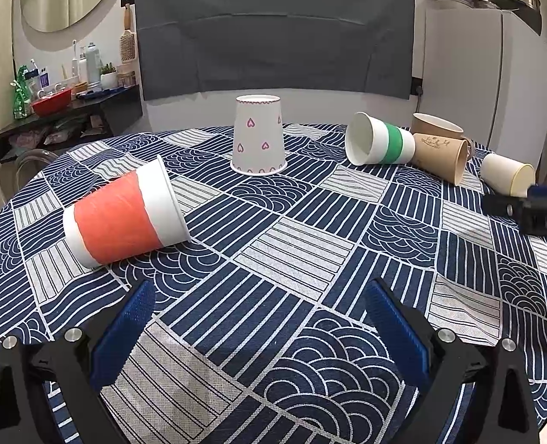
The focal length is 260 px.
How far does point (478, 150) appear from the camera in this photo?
0.478 meters

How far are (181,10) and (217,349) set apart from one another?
1060mm

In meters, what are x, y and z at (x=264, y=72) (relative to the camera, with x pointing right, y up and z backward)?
(-0.028, 0.569, -0.878)

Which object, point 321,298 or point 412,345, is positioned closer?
point 412,345

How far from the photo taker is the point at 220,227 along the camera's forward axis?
23.1 cm

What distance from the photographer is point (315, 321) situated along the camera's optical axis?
156 millimetres

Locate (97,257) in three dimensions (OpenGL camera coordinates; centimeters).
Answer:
(-12.8, -2.8, -15.9)

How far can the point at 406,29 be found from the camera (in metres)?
0.804

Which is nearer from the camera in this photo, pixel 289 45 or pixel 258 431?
pixel 258 431

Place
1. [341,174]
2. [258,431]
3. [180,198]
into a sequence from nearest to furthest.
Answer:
[258,431] < [180,198] < [341,174]

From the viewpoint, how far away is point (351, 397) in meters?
0.114

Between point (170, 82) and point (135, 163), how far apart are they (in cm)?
70.2

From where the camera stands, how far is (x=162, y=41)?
745mm

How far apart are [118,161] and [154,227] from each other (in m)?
0.265

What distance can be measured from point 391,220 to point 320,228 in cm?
7.6

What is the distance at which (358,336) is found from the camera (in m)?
0.146

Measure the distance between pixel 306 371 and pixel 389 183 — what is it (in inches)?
10.35

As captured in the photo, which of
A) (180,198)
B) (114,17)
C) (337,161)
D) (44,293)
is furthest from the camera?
(114,17)

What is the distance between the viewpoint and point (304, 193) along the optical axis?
28.4 cm

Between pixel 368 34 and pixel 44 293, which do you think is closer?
pixel 44 293

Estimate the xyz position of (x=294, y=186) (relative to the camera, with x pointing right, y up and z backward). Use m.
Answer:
(0.024, 0.041, -0.296)

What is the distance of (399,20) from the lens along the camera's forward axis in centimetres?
77.7

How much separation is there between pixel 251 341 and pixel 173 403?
0.059 metres
